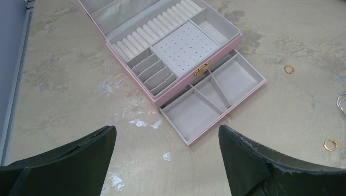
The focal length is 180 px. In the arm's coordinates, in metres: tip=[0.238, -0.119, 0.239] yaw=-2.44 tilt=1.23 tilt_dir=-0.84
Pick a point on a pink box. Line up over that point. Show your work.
Pink box: at (134, 67)
Spot straight below the gripper: (177, 154)
Error right in the image: about -0.080 m
Error up in the image: about 0.155 m
Image right, in the arm's axes = (cos(yaw), sin(yaw)) = (cos(-2.44), sin(-2.44)) = (-0.764, -0.645)
Image up, in the arm's axes = (-sin(yaw), cos(yaw)) = (0.645, -0.764)
Move = error right * image right + error up * image up = -0.080 * (-0.764, -0.645) + 0.155 * (0.645, -0.764) = (0.161, -0.067) m
New position = tip + move = (0.238, -0.119) + (0.161, -0.067) = (0.399, -0.186) m
Distance to move = sqrt(0.161^2 + (-0.067)^2) = 0.174 m
Already lined up (within 0.02 m)? 0.174 >= 0.02, so no
